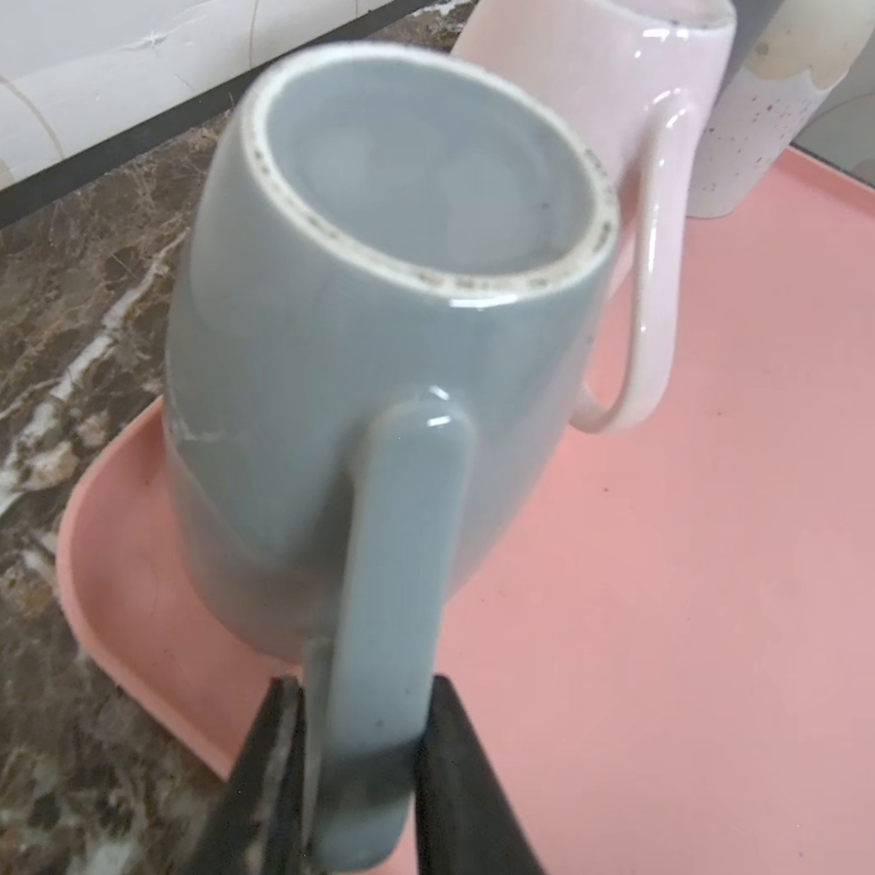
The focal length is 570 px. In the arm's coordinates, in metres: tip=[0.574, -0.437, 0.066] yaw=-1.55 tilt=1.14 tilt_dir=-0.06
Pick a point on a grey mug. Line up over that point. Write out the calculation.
Grey mug: at (391, 287)
Spot straight below the gripper: (356, 711)
Offset right in the picture ≈ -0.007 m, ignoring height (the point only appears right of the landing spot because of the viewpoint)
Offset up in the picture ≈ 0.025 m
Picture right, in the arm's axes = (cos(yaw), sin(yaw)) = (cos(-1.55), sin(-1.55)) = (0.021, -1.000)
Picture up, in the arm's axes = (-sin(yaw), cos(yaw)) = (1.000, 0.021)
Move = offset right × picture right + offset up × picture up = -0.007 × (0.021, -1.000) + 0.025 × (1.000, 0.021) = (0.025, 0.008) m
Target = tip + move = (0.574, -0.437) + (0.025, 0.008) = (0.599, -0.429) m
Length of the move = √(0.025² + 0.008²) = 0.026 m
Lined up to begin with (within 0.02 m)? 0.026 ≥ 0.02, so no
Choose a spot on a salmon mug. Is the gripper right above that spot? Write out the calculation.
Salmon mug: at (599, 23)
Spot straight below the gripper: (356, 711)
Offset right in the picture ≈ 0.042 m
Offset up in the picture ≈ 0.112 m
Picture right, in the arm's axes = (cos(yaw), sin(yaw)) = (cos(-1.55), sin(-1.55)) = (0.021, -1.000)
Picture up, in the arm's axes = (-sin(yaw), cos(yaw)) = (1.000, 0.021)
Move = offset right × picture right + offset up × picture up = 0.042 × (0.021, -1.000) + 0.112 × (1.000, 0.021) = (0.113, -0.040) m
Target = tip + move = (0.574, -0.437) + (0.113, -0.040) = (0.687, -0.477) m
Length of the move = √(0.113² + (-0.040)²) = 0.120 m
Lined up (within 0.02 m)? 0.120 ≥ 0.02, so no
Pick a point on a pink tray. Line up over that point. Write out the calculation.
Pink tray: at (785, 656)
Spot straight below the gripper: (356, 711)
Offset right in the picture ≈ 0.131 m
Offset up in the picture ≈ 0.023 m
Picture right, in the arm's axes = (cos(yaw), sin(yaw)) = (cos(-1.55), sin(-1.55)) = (0.021, -1.000)
Picture up, in the arm's axes = (-sin(yaw), cos(yaw)) = (1.000, 0.021)
Move = offset right × picture right + offset up × picture up = 0.131 × (0.021, -1.000) + 0.023 × (1.000, 0.021) = (0.026, -0.131) m
Target = tip + move = (0.574, -0.437) + (0.026, -0.131) = (0.600, -0.568) m
Length of the move = √(0.026² + (-0.131)²) = 0.134 m
Lined up to begin with (within 0.02 m)? 0.134 ≥ 0.02, so no
